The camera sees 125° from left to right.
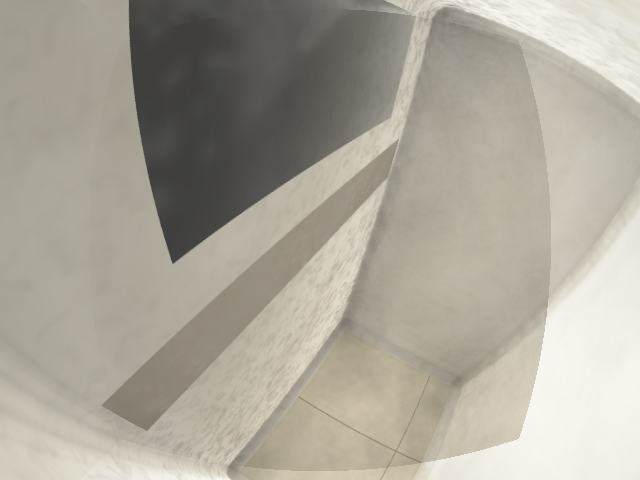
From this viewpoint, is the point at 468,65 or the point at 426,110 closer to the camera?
the point at 468,65

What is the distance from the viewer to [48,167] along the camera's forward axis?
11.9 centimetres

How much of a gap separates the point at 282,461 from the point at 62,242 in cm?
132.1

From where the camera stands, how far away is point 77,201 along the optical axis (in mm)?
148

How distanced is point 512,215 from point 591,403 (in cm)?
63.0

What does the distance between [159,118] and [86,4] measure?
102mm

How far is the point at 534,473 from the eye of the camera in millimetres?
446

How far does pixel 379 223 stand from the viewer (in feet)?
3.699

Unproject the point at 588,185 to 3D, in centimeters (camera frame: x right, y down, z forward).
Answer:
(81.2, -16.5, 61.7)

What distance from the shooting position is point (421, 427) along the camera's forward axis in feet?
3.965

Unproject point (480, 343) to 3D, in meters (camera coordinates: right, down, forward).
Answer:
(0.754, 0.486, 1.182)

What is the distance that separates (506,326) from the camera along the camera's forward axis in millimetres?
1053

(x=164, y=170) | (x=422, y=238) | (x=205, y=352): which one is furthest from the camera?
(x=422, y=238)

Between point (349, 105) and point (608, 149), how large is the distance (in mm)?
787

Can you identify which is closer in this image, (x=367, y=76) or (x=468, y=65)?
(x=367, y=76)

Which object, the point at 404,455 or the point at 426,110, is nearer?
the point at 426,110

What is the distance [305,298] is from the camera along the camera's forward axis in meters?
0.749

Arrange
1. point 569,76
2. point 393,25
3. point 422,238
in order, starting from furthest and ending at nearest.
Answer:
point 422,238 → point 569,76 → point 393,25

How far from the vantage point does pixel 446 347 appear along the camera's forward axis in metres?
1.318

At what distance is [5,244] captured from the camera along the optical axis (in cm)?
10.5

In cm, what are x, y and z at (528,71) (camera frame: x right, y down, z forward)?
(57.0, -46.1, 56.9)

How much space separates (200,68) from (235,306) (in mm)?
335

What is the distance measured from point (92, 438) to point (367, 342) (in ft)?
4.883
